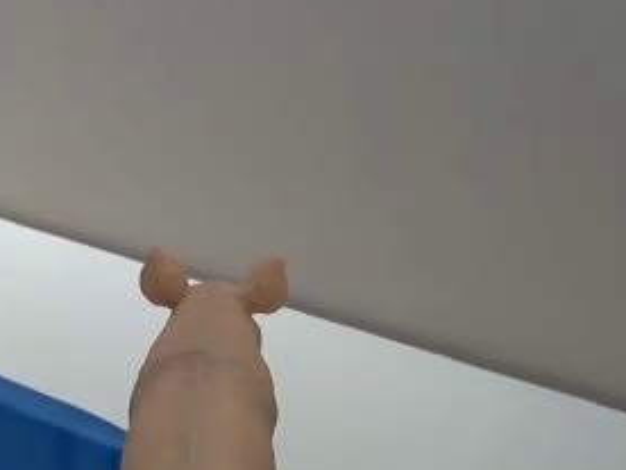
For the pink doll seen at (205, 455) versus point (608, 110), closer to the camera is the pink doll seen at (205, 455).
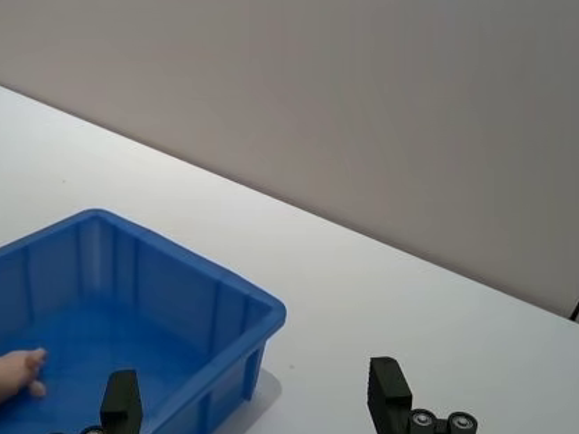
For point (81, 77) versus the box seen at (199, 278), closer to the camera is the box seen at (199, 278).
